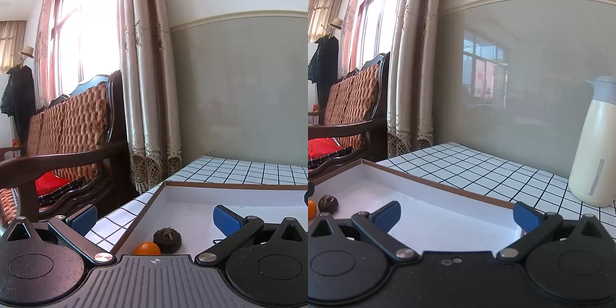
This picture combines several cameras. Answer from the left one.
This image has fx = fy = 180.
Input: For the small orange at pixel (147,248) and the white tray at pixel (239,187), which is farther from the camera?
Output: white tray
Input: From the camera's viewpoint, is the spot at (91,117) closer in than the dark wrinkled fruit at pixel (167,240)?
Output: no
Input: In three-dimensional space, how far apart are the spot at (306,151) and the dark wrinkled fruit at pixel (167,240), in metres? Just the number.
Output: 0.560
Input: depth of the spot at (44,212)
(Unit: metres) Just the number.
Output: 0.518
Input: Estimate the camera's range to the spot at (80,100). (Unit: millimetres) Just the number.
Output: 889
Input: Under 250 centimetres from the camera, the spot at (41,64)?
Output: yes
